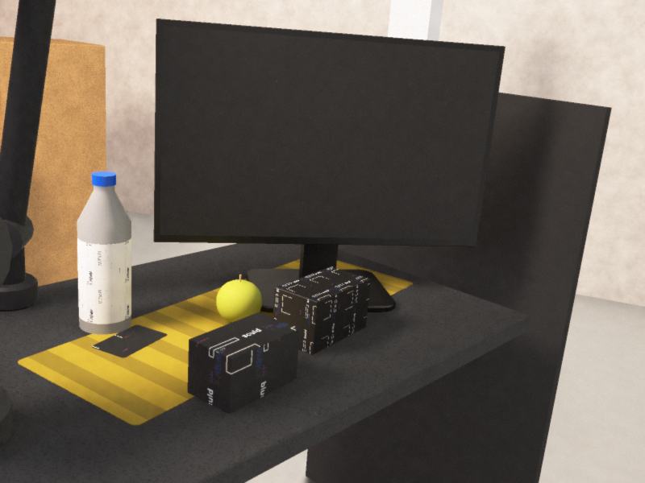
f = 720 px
If I'm looking through this camera, how far away is the box at (x=242, y=361)?
Answer: around 77.0cm
Which would the camera see as farther away: the bottle at (x=104, y=260) or the surface at (x=401, y=104)?
Answer: the surface at (x=401, y=104)
Which is the far one, the surface at (x=336, y=464) or the surface at (x=335, y=273)?
Answer: the surface at (x=336, y=464)
What's the camera depth reading for the surface at (x=285, y=332)?
Answer: around 82.7cm
For the surface at (x=525, y=280) and the surface at (x=173, y=212), which is farther from the camera?
Answer: the surface at (x=525, y=280)
